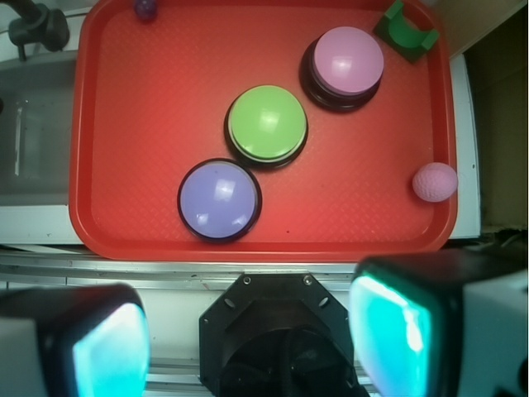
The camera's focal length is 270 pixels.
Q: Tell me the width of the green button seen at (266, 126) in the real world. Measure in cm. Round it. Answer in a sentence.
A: To fit around the green button seen at (266, 126), the fingers should spread 8 cm.
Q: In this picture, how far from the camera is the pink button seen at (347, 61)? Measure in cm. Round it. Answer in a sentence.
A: The depth of the pink button seen at (347, 61) is 26 cm.
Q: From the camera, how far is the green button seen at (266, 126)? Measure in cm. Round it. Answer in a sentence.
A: Looking through the camera, the green button seen at (266, 126) is about 26 cm away.
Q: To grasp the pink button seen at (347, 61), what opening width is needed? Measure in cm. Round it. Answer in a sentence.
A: Width-wise, the pink button seen at (347, 61) comes in at 7 cm.
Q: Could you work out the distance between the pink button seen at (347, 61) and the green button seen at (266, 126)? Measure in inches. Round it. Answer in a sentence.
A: The distance from the pink button seen at (347, 61) to the green button seen at (266, 126) is 4 in.
